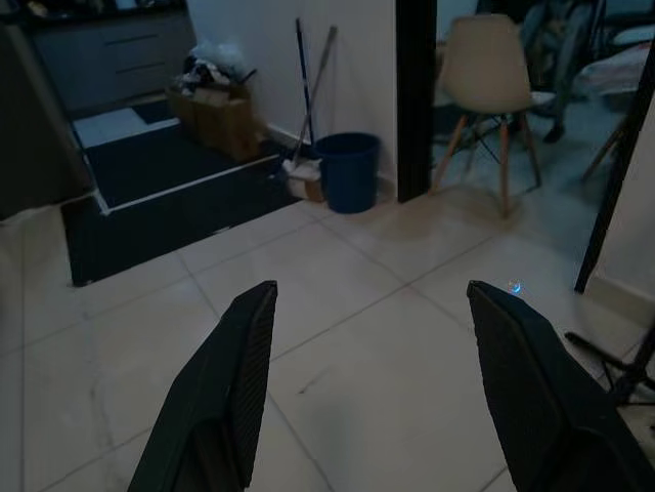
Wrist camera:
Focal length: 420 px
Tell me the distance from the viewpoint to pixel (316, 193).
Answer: Roughly 168.4 cm from the viewpoint.
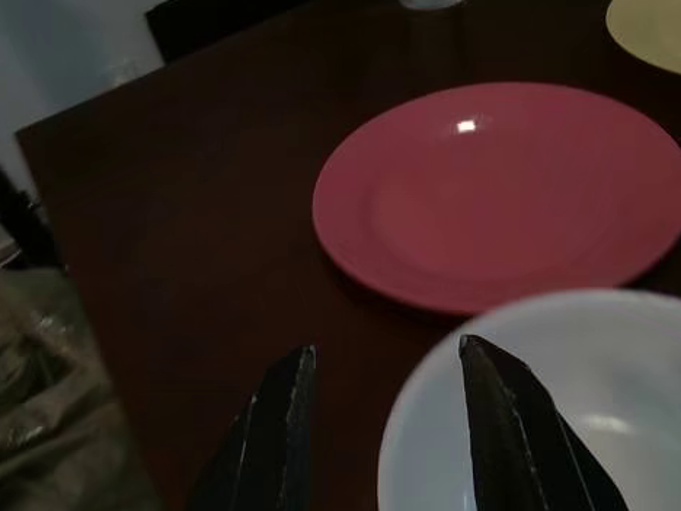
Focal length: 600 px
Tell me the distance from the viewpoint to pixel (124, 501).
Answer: Roughly 67.6 cm from the viewpoint.
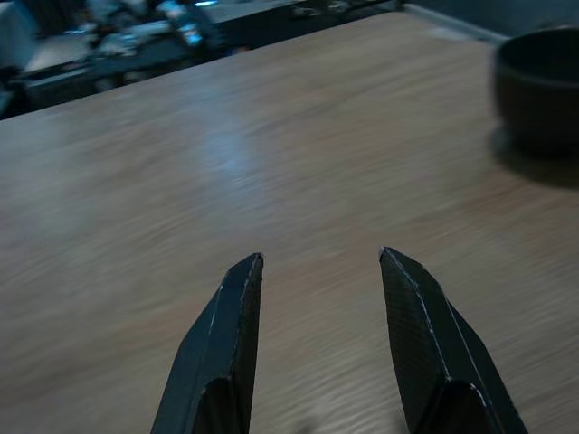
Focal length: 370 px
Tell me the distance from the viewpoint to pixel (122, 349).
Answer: Roughly 19.9 cm from the viewpoint.
